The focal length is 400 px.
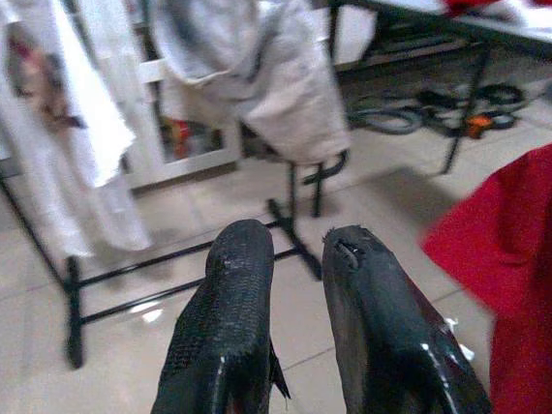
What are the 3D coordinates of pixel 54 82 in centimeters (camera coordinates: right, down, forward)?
(-35.7, -20.1, 62.7)

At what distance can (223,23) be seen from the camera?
0.79 meters

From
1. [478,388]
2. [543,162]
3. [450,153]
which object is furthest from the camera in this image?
[450,153]

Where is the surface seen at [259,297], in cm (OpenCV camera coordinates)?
(-0.3, 1.6, 6.8)

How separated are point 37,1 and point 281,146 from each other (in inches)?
20.14

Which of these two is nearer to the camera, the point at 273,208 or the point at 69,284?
the point at 69,284

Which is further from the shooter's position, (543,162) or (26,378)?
(26,378)

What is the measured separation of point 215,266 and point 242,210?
1.23m

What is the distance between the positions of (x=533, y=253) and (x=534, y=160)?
9.1 cm

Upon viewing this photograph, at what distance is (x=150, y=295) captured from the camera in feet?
3.33

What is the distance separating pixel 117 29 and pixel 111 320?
77.9 cm

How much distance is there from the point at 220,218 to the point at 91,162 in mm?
607

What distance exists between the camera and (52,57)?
606 millimetres

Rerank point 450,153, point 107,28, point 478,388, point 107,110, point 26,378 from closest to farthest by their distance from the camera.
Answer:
point 478,388 < point 107,110 < point 26,378 < point 107,28 < point 450,153

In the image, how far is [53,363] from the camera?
34.97 inches

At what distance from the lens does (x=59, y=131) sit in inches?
27.52

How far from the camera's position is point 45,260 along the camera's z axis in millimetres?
893

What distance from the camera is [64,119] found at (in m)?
0.67

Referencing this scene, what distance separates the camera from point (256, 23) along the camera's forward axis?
70.6 centimetres

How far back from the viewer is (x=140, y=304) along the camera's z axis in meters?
1.00

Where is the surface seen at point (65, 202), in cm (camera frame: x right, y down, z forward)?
(-42.1, -0.8, 77.4)

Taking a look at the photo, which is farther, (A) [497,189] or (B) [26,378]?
(B) [26,378]
